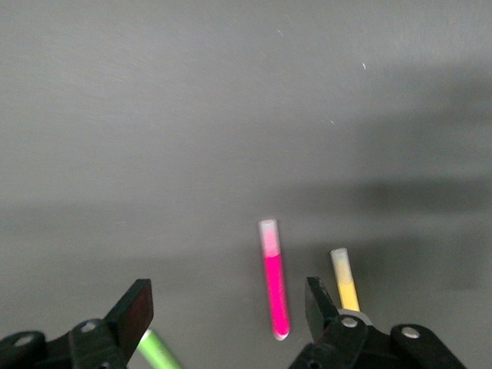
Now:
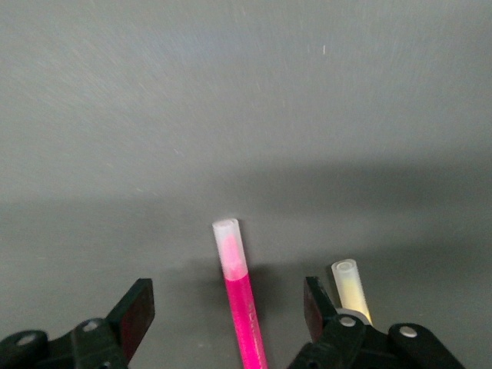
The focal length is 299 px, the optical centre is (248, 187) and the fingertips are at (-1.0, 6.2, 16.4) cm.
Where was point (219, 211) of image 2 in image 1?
[264, 213]
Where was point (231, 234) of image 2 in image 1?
[270, 229]
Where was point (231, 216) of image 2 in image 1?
[272, 217]
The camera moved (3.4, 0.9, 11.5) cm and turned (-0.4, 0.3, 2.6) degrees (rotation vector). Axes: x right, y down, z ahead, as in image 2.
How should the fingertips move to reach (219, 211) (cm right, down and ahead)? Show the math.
Match in image 1: (264, 213)
Lens distortion: small
With the camera's turn undone = (264, 213) rotated by (0.4, -0.3, -2.6) degrees = (264, 210)
Shift in x = 264 - 219 = 45 px
Pixels from centre = 264 - 248 = 16 px
Depth = (focal length * move right - pixels from centre * move ahead) / shift = (299 * 3.4 - 16 * 11.5) / 45 = (1016.6 - 184) / 45 = 832.6 / 45 = 18.5 cm
Right of the camera = (x - centre x) * depth / focal length = (219 - 248) * 18.5 / 299 = -1.8 cm
Down from the camera = (y - centre y) * depth / focal length = (211 - 187) * 18.5 / 299 = 1.5 cm
From the fingertips = (right, down, depth) - fingertips = (-1.8, 1.5, 18.5) - (-1.0, 6.2, 16.4) = (-0.8, -4.7, 2.1) cm
Between the fingers? no
